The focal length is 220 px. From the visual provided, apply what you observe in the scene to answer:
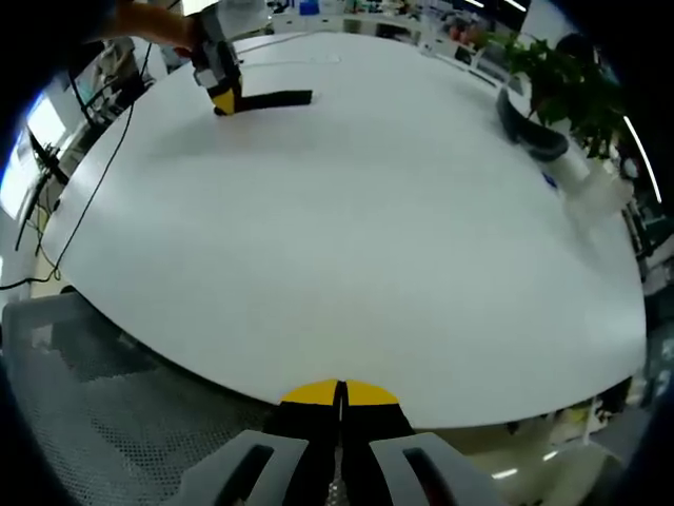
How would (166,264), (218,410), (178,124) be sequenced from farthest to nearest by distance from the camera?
1. (178,124)
2. (166,264)
3. (218,410)

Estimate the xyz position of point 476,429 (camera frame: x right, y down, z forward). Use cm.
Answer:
(11.7, 13.4, 12.7)

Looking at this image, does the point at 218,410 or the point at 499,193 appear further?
the point at 499,193

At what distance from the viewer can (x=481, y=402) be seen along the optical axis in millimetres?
135

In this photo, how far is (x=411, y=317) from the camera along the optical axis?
158mm

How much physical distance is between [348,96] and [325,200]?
218 mm

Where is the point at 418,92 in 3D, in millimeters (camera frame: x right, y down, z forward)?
(147, -331, 290)

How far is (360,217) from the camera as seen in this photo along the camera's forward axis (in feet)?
0.604

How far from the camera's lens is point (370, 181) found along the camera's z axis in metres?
0.199

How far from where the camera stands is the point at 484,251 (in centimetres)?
18.2

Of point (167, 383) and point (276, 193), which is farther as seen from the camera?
point (276, 193)

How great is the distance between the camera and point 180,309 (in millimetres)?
149

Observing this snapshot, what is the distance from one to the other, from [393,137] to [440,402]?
0.907 feet

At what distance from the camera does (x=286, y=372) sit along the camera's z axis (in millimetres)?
141

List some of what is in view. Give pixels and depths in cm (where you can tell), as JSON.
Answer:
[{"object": "white round table", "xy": [349, 231], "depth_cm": 17.9}, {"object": "mesh chair", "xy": [94, 401]}, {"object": "plant", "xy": [569, 78]}]

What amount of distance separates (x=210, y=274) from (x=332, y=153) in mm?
168

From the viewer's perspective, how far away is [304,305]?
15.7 cm

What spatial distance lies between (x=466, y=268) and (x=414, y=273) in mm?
53
